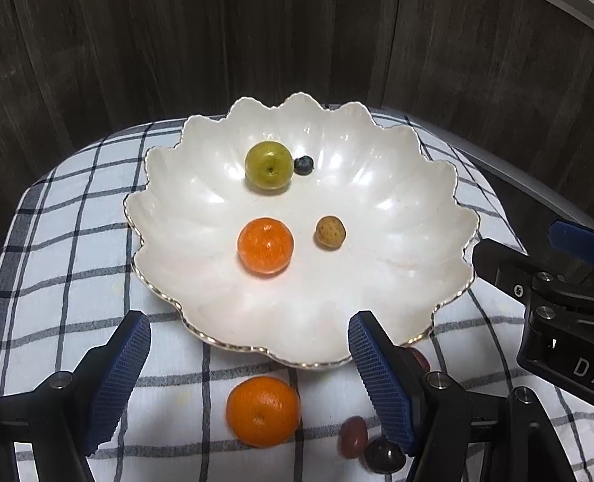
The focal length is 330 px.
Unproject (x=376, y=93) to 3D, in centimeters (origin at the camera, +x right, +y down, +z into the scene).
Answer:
(16.2, -28.0, 57.0)

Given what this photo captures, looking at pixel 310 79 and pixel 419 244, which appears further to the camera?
pixel 310 79

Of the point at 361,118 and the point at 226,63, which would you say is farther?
the point at 226,63

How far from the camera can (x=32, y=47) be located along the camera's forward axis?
291 millimetres

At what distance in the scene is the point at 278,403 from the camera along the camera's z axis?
0.582ft

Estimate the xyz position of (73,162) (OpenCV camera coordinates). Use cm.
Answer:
(-28.8, -10.2, 34.2)

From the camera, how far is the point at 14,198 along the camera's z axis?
14.98 inches

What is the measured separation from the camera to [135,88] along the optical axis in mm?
513

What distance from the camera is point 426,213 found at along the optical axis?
29.6 cm

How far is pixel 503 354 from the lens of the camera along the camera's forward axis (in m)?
0.234

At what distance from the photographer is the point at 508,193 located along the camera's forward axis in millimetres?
541

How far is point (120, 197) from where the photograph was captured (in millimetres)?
311

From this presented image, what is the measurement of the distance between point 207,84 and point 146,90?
0.180 metres

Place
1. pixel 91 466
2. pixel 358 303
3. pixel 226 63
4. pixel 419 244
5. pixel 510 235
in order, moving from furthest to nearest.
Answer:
pixel 226 63
pixel 510 235
pixel 419 244
pixel 358 303
pixel 91 466

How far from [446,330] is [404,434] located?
210 millimetres

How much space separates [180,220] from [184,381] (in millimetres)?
138

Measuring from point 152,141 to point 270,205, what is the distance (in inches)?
7.60

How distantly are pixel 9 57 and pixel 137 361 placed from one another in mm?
484

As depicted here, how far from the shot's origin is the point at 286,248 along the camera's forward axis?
25.4cm

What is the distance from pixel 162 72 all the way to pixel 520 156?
70.6 cm

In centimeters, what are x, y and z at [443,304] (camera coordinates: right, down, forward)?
(10.0, 4.3, 20.2)

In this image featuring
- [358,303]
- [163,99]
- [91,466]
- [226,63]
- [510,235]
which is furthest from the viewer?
[226,63]

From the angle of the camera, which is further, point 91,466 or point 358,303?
point 358,303
